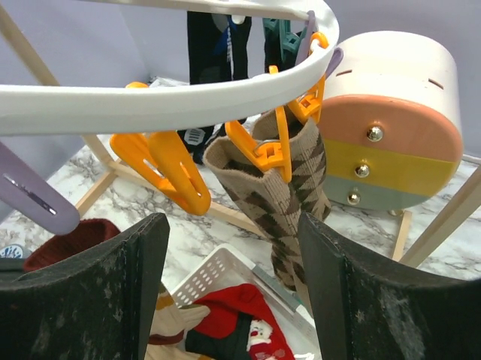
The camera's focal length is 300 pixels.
**Question:** Is a leftward sweep from the image centre the one that risks meeting the purple clip seen at (25, 191)?
**Answer:** Yes.

**Question:** Suppose each object is pasted where the other one was. Is the purple clip seen at (25, 191) now to the right or left of the orange clip seen at (267, 155)?
**Answer:** Right.

**Question:** To make 'the orange clip seen at (267, 155) is ___ the camera than the purple clip seen at (25, 191)' false, which would you put in the blank, closer to or farther from?
**Answer:** Closer to.

**Question:** If the arm drove the camera straight at either of the orange clip seen at (267, 155) or the purple clip seen at (25, 191) at the same speed, which would leave more time to stop before impact?
**Answer:** The orange clip.

